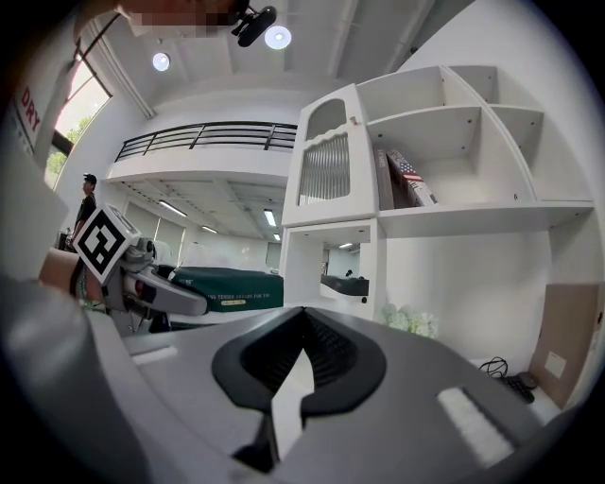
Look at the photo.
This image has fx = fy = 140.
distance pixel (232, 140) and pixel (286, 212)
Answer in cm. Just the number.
272.2
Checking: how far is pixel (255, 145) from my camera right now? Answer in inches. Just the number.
85.1
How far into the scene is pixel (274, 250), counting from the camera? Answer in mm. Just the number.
5391
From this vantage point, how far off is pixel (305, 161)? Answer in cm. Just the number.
48.2
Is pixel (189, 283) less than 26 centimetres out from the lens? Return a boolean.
True
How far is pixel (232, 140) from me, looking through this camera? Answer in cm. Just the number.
215.1
